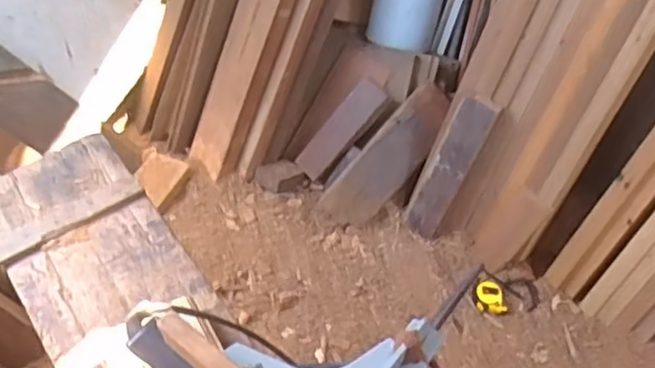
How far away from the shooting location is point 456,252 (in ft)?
4.900

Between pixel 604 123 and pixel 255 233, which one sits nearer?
pixel 604 123

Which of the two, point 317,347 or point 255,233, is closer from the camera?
point 317,347

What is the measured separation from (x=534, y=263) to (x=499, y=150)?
289mm

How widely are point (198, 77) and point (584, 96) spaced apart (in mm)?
865

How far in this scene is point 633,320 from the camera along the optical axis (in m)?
1.346

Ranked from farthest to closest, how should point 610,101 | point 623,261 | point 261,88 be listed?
point 261,88, point 623,261, point 610,101

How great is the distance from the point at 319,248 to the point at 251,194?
0.704 feet

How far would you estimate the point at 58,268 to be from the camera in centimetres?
77.3

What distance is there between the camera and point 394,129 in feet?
4.751

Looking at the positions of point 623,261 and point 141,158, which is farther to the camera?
point 141,158

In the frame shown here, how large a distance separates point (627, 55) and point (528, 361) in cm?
63.5

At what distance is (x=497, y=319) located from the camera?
1.386 metres

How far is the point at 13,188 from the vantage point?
0.852 metres

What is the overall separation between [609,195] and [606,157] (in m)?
0.093

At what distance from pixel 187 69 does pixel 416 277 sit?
73.4 cm

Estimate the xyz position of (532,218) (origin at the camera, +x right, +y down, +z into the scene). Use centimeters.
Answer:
(43.0, 7.2, 135.0)

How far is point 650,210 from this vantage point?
125.1 centimetres

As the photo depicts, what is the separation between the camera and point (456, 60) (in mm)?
1552

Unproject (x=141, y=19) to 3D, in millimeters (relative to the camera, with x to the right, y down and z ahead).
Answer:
(-452, -398, 1566)

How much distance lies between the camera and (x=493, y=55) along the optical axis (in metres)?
1.270

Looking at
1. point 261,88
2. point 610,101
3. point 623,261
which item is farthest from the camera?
point 261,88

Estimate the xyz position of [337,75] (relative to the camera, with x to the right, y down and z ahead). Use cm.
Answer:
(2.5, -26.3, 155.7)
